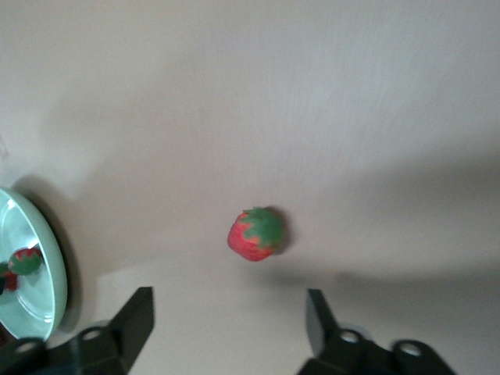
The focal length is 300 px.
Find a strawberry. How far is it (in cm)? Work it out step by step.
Position in the image: (258, 230)
Endpoints: (242, 255), (272, 211)
Apparent size = √((272 - 242)² + (255 - 211)²) = 53 px
Real size ≈ 3.4 cm
Distance from the camera = focal length · real size / apparent size = 300 · 3.4 / 53 = 19.2 cm
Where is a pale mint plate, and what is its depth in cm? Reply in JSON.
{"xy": [32, 310], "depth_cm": 38.0}
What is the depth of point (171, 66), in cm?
22.2
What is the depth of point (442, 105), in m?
0.145
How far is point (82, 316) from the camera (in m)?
0.345
